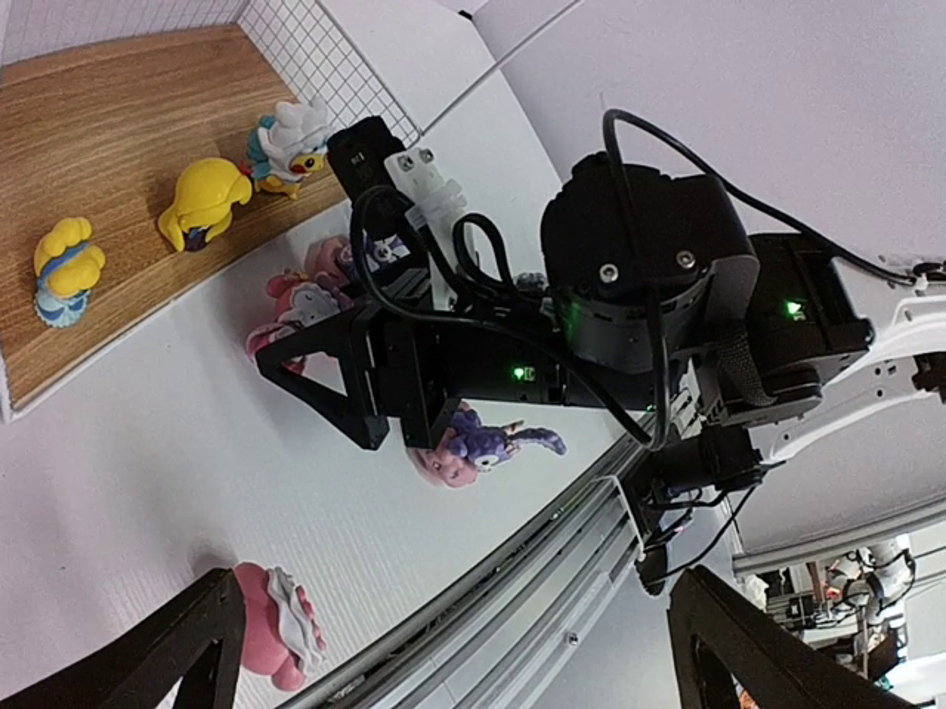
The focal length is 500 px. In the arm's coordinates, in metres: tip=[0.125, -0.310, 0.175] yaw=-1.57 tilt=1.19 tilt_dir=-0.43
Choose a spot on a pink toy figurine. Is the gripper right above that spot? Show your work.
Pink toy figurine: pixel (284, 646)
Spot straight below the gripper: (190, 593)
Gap right in the image ~ 0.024 m
Gap up in the image ~ -0.016 m
Image right, in the arm's axes = (cos(yaw), sin(yaw)) = (cos(-1.57), sin(-1.57)) = (0.001, -1.000)
Image up, in the arm's axes = (-sin(yaw), cos(yaw)) = (1.000, 0.001)
Move = gap right * image right + gap up * image up = 0.024 * (0.001, -1.000) + (-0.016) * (1.000, 0.001) = (-0.016, -0.024) m
Target = tip + move = (0.125, -0.310) + (-0.016, -0.024) = (0.109, -0.334) m
Length of the move = sqrt((-0.016)**2 + (-0.024)**2) = 0.029 m
Lined up (within 0.02 m)? 0.029 >= 0.02, so no
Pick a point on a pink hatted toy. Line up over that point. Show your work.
Pink hatted toy: pixel (470, 446)
Spot straight below the gripper: (190, 593)
Gap right in the image ~ 0.142 m
Gap up in the image ~ 0.108 m
Image right, in the arm's axes = (cos(yaw), sin(yaw)) = (cos(-1.57), sin(-1.57)) = (0.001, -1.000)
Image up, in the arm's axes = (-sin(yaw), cos(yaw)) = (1.000, 0.001)
Move = gap right * image right + gap up * image up = 0.142 * (0.001, -1.000) + 0.108 * (1.000, 0.001) = (0.108, -0.142) m
Target = tip + move = (0.125, -0.310) + (0.108, -0.142) = (0.233, -0.452) m
Length of the move = sqrt(0.108**2 + (-0.142)**2) = 0.178 m
Lined up before moving (within 0.02 m)? 0.178 >= 0.02, so no
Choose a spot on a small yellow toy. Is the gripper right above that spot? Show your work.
Small yellow toy: pixel (212, 183)
Spot straight below the gripper: (190, 593)
Gap right in the image ~ -0.059 m, ignoring height (the point only appears right of the landing spot because of the viewpoint)
Gap up in the image ~ 0.175 m
Image right, in the arm's axes = (cos(yaw), sin(yaw)) = (cos(-1.57), sin(-1.57)) = (0.001, -1.000)
Image up, in the arm's axes = (-sin(yaw), cos(yaw)) = (1.000, 0.001)
Move = gap right * image right + gap up * image up = -0.059 * (0.001, -1.000) + 0.175 * (1.000, 0.001) = (0.175, 0.059) m
Target = tip + move = (0.125, -0.310) + (0.175, 0.059) = (0.300, -0.251) m
Length of the move = sqrt(0.175**2 + 0.059**2) = 0.185 m
Lined up (within 0.02 m)? 0.185 >= 0.02, so no
